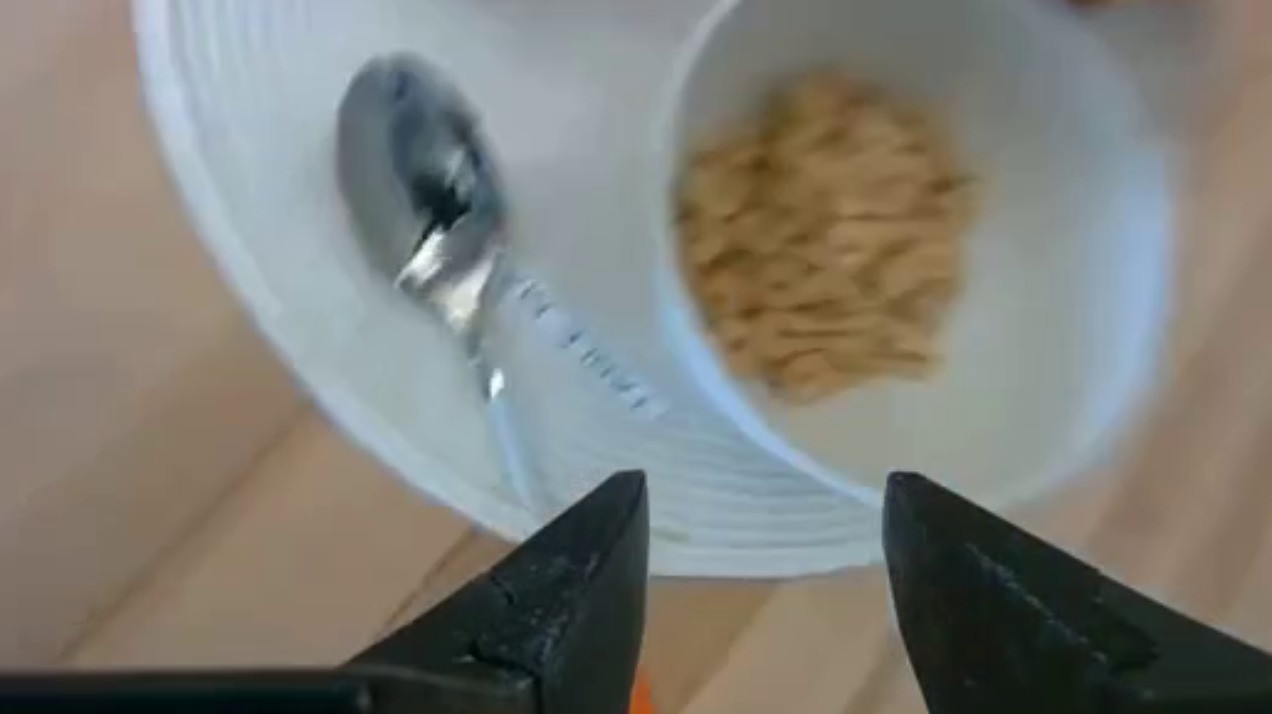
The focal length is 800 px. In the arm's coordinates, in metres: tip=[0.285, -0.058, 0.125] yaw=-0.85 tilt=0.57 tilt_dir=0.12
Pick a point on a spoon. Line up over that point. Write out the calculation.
Spoon: at (433, 174)
Where the gripper would land: (576, 477)
Offset right in the picture ~ -0.043 m
Offset up in the picture ~ 0.082 m
Picture right, in the arm's axes = (cos(yaw), sin(yaw)) = (cos(-0.85), sin(-0.85)) = (0.660, -0.751)
Picture up, in the arm's axes = (-sin(yaw), cos(yaw)) = (0.751, 0.660)
Move = offset right * picture right + offset up * picture up = -0.043 * (0.660, -0.751) + 0.082 * (0.751, 0.660) = (0.033, 0.086) m
Goal = tip + move = (0.285, -0.058) + (0.033, 0.086) = (0.318, 0.028) m
Distance to move = sqrt(0.033**2 + 0.086**2) = 0.092 m
Lined up before moving (within 0.02 m)? 0.092 >= 0.02, so no
